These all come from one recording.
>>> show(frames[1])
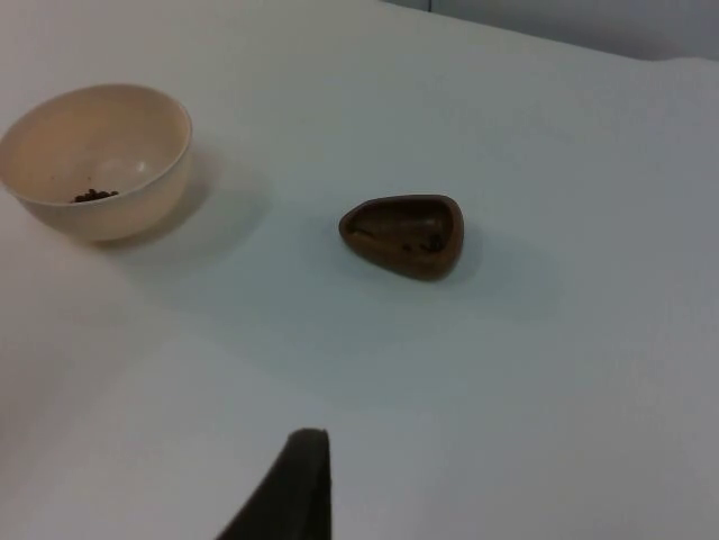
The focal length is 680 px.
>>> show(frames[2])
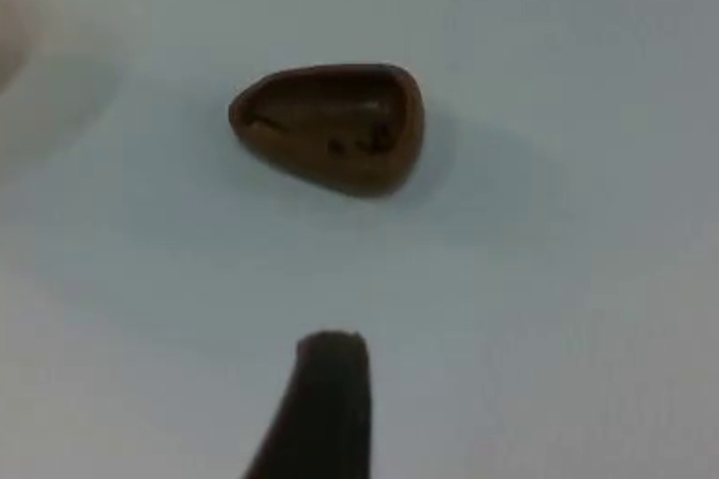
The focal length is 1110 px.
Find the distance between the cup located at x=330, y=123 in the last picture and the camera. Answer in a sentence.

From where the picture was taken, the cup located at x=330, y=123 in the last picture is about 54.9 cm away.

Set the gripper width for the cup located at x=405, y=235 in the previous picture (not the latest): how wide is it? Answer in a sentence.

A gripper closing on the cup located at x=405, y=235 in the previous picture (not the latest) needs an opening of about 9.2 cm.

